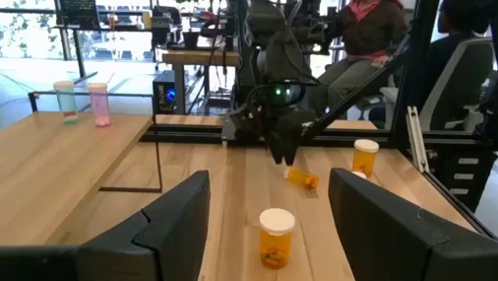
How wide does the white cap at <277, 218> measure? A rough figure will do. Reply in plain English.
The estimated width of the white cap at <277, 218> is 4cm.

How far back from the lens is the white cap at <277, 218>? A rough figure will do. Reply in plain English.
Looking through the camera, the white cap at <277, 218> is about 41cm away.

